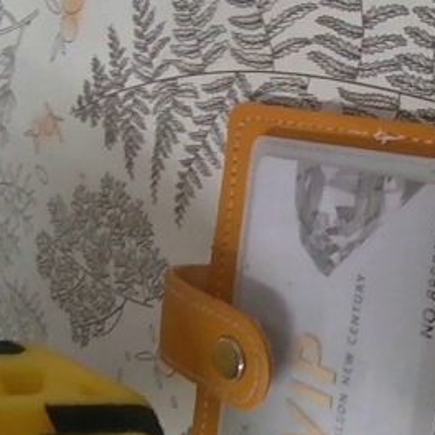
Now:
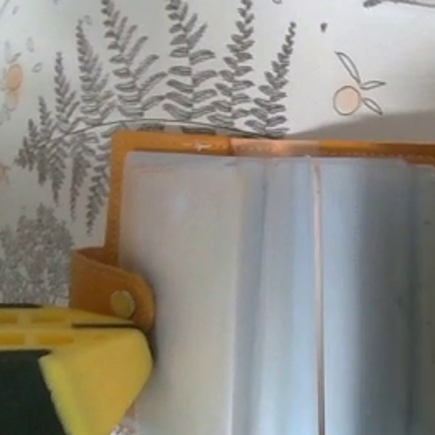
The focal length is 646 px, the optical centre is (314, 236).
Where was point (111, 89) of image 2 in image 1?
[221, 23]
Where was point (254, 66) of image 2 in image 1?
out of view
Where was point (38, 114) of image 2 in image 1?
[107, 50]
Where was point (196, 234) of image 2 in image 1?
[374, 263]
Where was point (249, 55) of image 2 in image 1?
out of view
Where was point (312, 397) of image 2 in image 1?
out of view
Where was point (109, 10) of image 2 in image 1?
out of view
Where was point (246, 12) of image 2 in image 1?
out of view
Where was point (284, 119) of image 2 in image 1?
out of view
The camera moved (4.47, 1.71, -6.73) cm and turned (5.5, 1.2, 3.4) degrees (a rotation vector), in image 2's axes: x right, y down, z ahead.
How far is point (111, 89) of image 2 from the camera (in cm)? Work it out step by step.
Match in image 1: (221, 23)
Lens distortion: small
Without the rotation = (221, 23) rotated by (-5.5, -1.2, -3.4) degrees = (199, 95)
Parallax in x = 199 - 111 = 88 px
Pixels from centre = 199 - 314 = -115 px
Depth = (focal length * move right - pixels from centre * move ahead) / parallax = (646 * 4.47 - (-115) * (-6.73)) / 88 = (2887.62 - 773.95) / 88 = 2113.67 / 88 = 24.0 cm
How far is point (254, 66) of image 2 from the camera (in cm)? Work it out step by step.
Match in image 1: out of view, so can't triangulate
Depth by eye ≈ 19.3 cm
